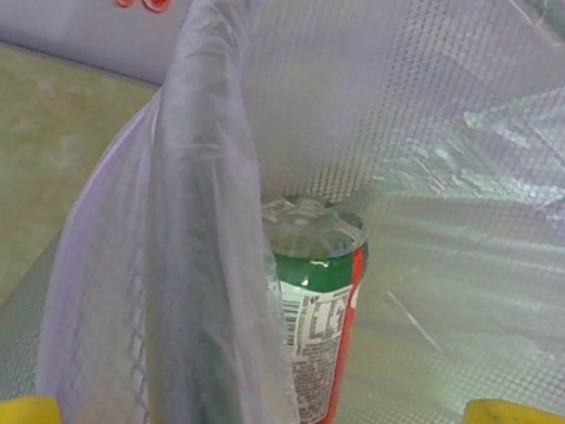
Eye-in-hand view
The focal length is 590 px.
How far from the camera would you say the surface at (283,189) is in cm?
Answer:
About 25.8 centimeters.
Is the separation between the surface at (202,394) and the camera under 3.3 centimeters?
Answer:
No.
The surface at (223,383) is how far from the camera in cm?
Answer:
About 7.8 centimeters.
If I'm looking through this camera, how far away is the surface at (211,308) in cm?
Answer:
About 8.1 centimeters.
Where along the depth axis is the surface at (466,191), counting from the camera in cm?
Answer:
About 25.7 centimeters.
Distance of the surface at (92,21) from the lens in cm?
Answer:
About 40.2 centimeters.
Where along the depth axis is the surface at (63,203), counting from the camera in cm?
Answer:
About 36.3 centimeters.
